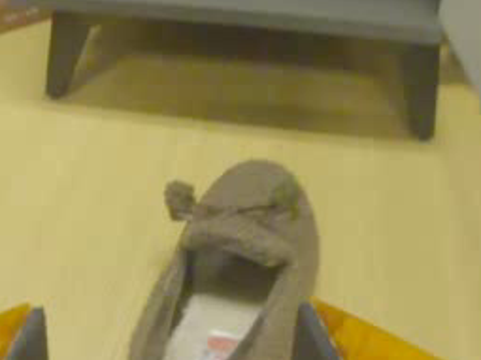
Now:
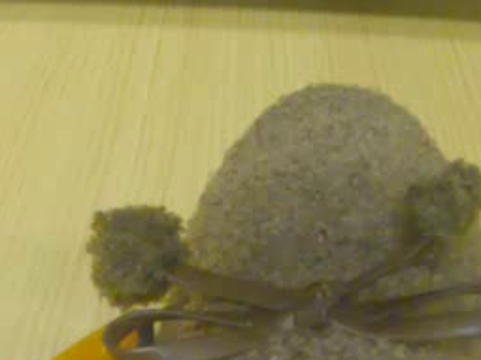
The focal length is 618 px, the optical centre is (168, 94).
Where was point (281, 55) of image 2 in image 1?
[250, 150]
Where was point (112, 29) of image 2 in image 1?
[163, 128]
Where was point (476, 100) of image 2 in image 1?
[348, 173]
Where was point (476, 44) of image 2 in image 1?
[358, 147]
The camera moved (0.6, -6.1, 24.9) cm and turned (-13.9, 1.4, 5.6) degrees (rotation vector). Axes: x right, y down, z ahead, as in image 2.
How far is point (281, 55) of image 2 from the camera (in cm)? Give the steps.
Match in image 1: (250, 150)
Lens distortion: too large to triangulate
Depth by eye ≈ 26.7 cm
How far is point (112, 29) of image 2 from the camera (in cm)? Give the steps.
Match in image 1: (163, 128)
Lens distortion: too large to triangulate
Depth by eye ≈ 29.2 cm
